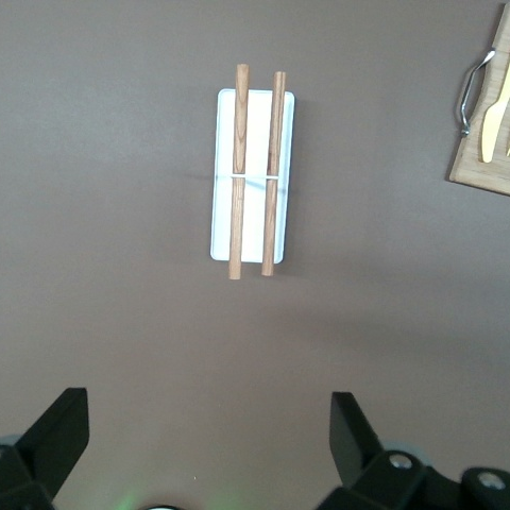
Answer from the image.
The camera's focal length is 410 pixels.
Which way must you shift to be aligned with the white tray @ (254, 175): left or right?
Right

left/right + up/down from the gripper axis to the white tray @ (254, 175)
1 inch to the right and 5 inches up

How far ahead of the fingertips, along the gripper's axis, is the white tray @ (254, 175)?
14 inches

